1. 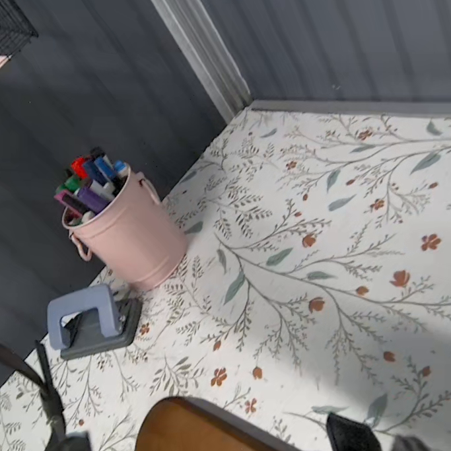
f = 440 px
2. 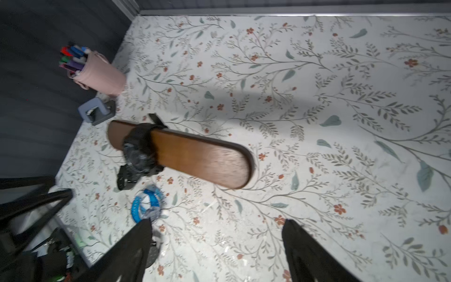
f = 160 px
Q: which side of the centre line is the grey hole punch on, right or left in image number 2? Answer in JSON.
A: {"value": "left"}
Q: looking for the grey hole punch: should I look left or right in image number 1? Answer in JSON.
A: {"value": "left"}
